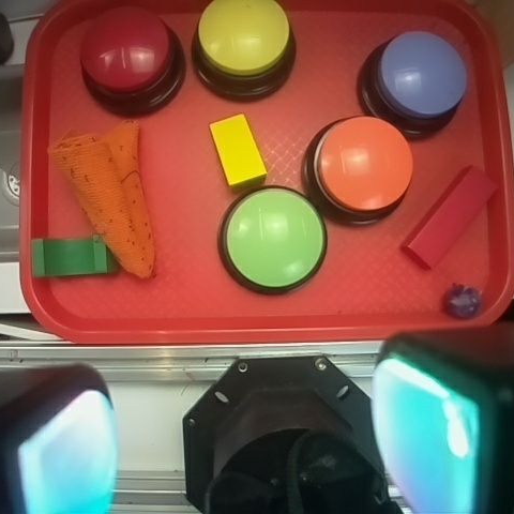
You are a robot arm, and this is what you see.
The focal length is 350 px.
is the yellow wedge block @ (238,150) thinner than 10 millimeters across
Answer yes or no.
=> no
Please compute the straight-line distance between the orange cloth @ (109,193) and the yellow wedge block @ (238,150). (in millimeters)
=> Around 102 millimeters.
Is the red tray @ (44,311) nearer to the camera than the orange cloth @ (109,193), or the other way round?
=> Looks like the orange cloth.
